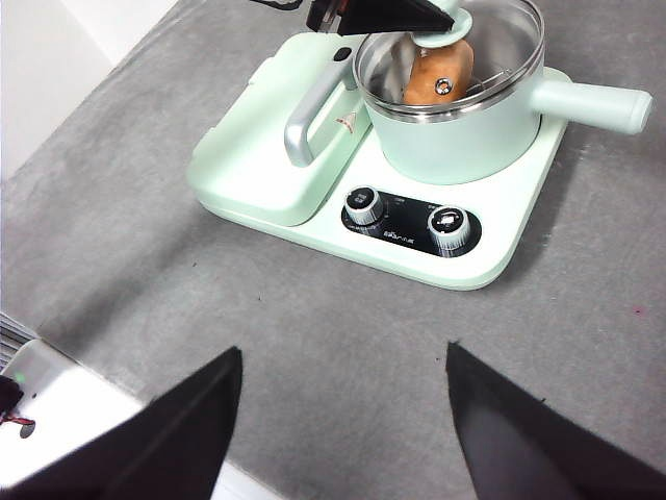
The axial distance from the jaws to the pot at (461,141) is 28.3 centimetres.
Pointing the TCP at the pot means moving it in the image up.
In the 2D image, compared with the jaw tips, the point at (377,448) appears lower.
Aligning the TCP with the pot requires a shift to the right.
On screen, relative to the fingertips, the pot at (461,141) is higher.
